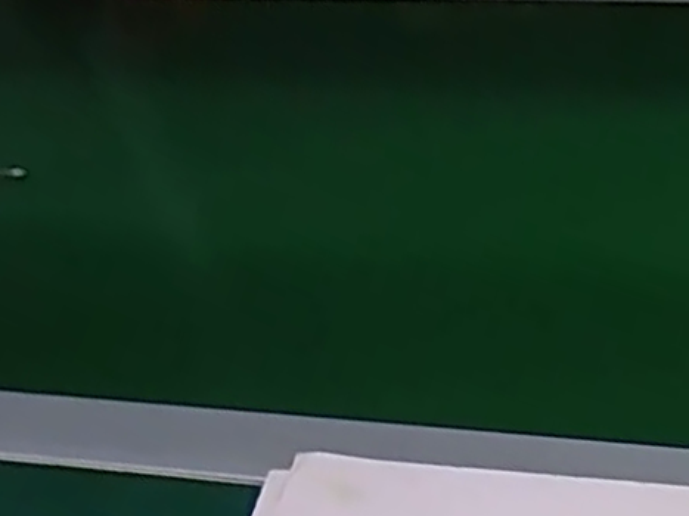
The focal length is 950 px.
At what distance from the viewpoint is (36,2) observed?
888mm

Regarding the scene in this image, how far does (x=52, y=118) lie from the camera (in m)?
0.864

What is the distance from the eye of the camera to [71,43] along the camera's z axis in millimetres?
880

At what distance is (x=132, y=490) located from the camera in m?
0.468

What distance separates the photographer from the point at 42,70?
0.877 m

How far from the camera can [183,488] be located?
1.503ft

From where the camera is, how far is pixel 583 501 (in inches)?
15.73

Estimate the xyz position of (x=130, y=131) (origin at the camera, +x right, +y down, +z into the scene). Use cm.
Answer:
(-16.7, -10.1, 87.2)

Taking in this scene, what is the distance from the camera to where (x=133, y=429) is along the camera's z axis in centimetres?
52.8

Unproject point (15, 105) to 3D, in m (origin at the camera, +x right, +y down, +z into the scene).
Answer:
(-0.251, -0.118, 0.869)

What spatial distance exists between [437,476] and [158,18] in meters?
0.572

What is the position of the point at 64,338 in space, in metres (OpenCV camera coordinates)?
(-0.224, 0.072, 0.875)

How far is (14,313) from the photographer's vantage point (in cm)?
83.9
